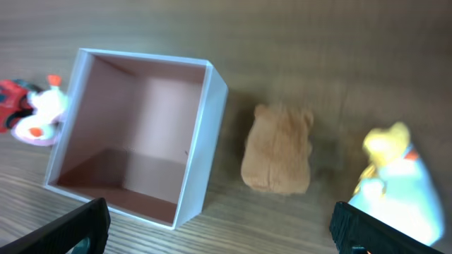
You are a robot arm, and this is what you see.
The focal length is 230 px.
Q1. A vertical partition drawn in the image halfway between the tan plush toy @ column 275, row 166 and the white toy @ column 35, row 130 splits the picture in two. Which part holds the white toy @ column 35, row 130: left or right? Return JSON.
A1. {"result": "left"}

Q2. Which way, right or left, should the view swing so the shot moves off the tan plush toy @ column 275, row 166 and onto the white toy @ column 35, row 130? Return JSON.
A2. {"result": "left"}

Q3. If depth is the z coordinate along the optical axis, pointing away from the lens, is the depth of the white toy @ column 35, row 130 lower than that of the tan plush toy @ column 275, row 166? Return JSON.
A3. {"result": "no"}

